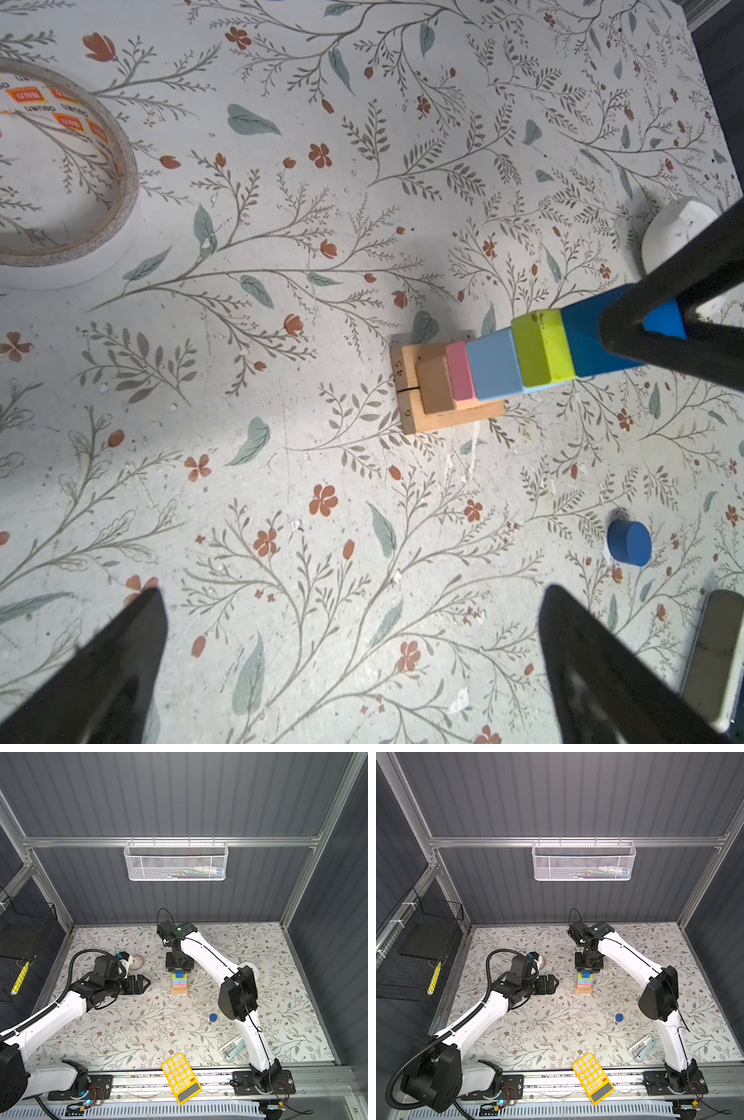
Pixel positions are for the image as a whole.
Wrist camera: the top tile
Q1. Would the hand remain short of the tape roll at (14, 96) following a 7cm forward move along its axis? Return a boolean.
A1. True

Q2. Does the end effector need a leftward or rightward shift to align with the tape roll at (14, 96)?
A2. Left, that's it.

